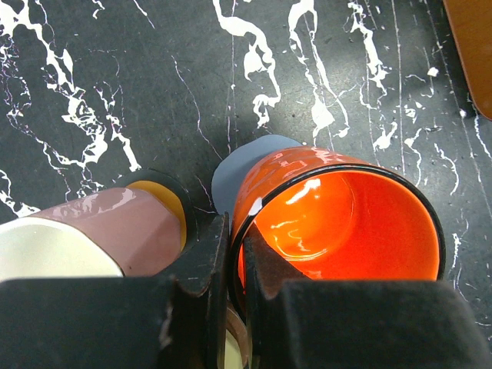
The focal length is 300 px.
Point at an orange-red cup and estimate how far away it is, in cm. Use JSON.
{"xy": [337, 214], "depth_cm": 18.4}
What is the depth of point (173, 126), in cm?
22.6
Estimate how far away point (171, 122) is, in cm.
22.5
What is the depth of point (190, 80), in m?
0.22
